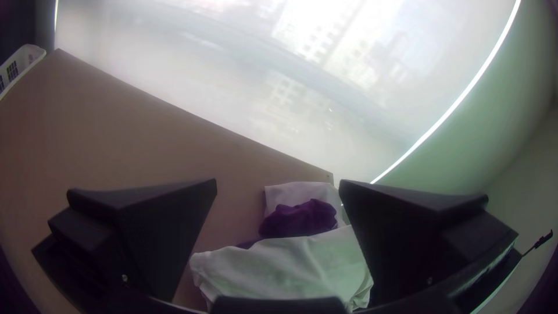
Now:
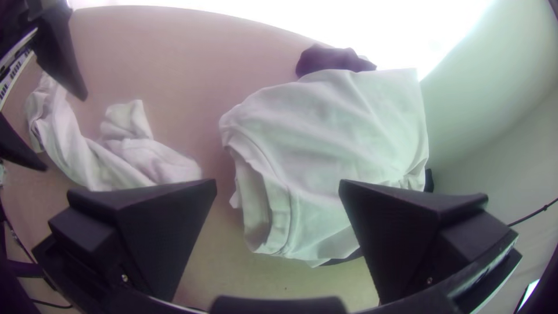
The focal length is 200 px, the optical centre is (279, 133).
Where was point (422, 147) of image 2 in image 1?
[367, 280]
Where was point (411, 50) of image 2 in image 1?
[376, 151]
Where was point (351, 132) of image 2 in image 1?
[301, 292]
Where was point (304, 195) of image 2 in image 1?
out of view
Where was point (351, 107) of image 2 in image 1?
[303, 274]
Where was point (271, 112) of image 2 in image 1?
[236, 273]
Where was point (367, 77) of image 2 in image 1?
[322, 242]
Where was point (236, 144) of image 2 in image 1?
[207, 291]
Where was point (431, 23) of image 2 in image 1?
[401, 126]
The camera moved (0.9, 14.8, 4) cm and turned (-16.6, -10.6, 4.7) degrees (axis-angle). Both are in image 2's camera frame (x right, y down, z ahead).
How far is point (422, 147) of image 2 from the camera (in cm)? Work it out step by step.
Same point in image 1: (367, 280)
Lens distortion: too large to triangulate
Depth: about 24.9 cm
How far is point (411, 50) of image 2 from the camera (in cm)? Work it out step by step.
Same point in image 1: (376, 151)
Lens distortion: too large to triangulate
Depth: about 57.4 cm
